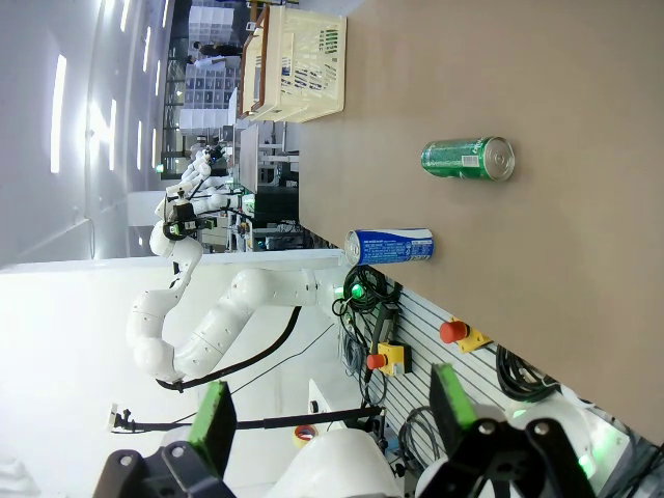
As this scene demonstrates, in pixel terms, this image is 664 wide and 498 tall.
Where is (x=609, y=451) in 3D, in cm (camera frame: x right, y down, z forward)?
(38.7, 27.0, 36.5)

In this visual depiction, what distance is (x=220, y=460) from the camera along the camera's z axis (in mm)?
126

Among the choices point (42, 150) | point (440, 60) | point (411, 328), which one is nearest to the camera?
point (440, 60)

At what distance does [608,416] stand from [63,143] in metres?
3.66

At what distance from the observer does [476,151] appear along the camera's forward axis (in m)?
0.40

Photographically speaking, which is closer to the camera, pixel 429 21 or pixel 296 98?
pixel 429 21

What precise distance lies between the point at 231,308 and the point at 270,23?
0.74m

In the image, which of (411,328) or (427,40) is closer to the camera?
(427,40)

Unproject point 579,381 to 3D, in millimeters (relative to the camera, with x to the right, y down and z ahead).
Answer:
(266, 133, 323)

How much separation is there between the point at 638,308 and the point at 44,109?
3331 mm

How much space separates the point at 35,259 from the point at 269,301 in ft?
7.36

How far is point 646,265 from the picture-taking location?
0.25m

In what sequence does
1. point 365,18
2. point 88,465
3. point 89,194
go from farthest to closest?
point 89,194
point 88,465
point 365,18

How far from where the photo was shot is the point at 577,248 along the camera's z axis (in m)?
0.33

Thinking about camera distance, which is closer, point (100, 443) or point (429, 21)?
point (429, 21)

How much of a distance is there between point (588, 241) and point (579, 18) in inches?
9.34

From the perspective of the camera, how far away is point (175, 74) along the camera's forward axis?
5345 mm

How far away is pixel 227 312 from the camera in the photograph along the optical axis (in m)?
1.01

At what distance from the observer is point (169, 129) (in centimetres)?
554.2

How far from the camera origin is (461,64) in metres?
0.47

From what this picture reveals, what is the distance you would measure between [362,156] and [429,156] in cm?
32.0

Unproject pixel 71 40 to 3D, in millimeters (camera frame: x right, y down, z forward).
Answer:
(-2287, -1907, 2361)

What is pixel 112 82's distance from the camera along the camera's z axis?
357.3cm
